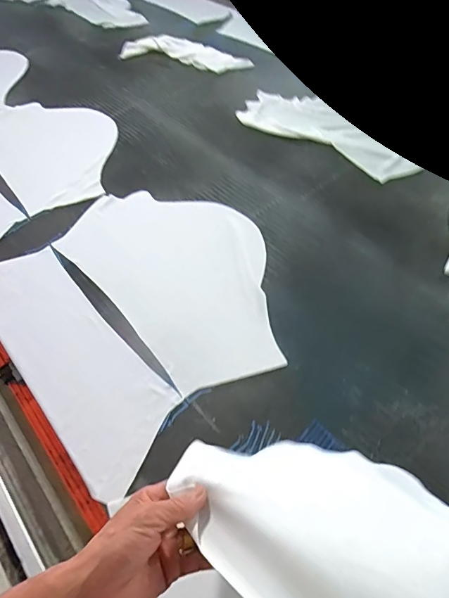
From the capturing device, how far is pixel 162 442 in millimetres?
524

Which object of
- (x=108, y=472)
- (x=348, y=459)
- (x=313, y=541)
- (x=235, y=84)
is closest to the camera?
(x=313, y=541)

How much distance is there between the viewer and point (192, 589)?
1.426 feet

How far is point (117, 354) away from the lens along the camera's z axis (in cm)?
61.3

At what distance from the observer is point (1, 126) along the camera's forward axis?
43.35 inches

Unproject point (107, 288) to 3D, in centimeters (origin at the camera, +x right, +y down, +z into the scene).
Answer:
(-20.1, -1.9, 70.4)

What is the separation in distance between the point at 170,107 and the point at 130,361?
743 millimetres

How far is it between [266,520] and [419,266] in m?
0.49

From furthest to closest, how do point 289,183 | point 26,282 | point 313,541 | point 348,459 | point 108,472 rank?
point 289,183 → point 26,282 → point 108,472 → point 348,459 → point 313,541

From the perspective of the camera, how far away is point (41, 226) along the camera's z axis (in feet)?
2.58

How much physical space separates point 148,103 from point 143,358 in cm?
76.5

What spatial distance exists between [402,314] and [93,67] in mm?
1186

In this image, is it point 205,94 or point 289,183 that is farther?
point 205,94

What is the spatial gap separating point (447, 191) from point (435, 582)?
662 millimetres

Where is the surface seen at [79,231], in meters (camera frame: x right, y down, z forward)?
(-0.280, -0.129, 0.790)

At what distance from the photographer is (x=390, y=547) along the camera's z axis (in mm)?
335

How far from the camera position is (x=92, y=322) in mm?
651

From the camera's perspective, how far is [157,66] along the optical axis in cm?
122.2

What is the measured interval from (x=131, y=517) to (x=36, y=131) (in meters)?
1.08

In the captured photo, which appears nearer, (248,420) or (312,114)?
(248,420)

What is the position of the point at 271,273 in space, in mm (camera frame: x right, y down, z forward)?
(77, -43, 679)

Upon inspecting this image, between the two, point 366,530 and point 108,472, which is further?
point 108,472

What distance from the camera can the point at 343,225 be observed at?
2.438 feet
